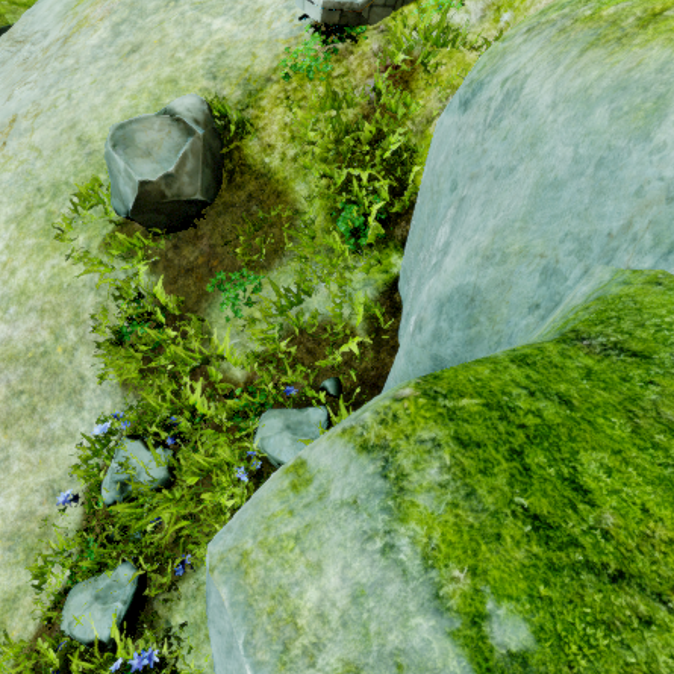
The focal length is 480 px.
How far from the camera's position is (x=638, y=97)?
6.78 feet

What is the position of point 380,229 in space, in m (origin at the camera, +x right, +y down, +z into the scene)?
(0.42, -1.07, 4.74)

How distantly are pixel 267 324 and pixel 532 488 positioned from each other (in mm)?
3317

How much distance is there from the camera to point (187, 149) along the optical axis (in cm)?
432

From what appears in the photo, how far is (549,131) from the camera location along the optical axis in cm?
243

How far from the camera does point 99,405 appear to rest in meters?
4.67

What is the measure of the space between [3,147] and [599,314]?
678cm

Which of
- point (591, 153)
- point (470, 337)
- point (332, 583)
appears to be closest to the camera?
point (332, 583)

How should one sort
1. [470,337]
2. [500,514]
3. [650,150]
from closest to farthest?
1. [500,514]
2. [650,150]
3. [470,337]

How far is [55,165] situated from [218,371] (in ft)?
11.0

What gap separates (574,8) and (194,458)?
13.6ft

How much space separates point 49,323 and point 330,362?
9.73 ft

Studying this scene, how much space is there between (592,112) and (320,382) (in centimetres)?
300

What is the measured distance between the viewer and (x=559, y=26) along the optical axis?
265cm

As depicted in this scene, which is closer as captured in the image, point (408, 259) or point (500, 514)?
point (500, 514)

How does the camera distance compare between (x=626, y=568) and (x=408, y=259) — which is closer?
(x=626, y=568)

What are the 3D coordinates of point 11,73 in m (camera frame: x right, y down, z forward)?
(-4.83, -3.91, 6.53)

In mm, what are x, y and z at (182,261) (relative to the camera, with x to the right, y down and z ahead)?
(-1641, -810, 4963)

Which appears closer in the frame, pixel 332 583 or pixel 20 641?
pixel 332 583

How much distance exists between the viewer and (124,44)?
5844 mm

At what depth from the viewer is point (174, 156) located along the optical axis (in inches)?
167

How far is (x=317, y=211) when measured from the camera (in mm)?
4959

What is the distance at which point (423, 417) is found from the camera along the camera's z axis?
1797mm
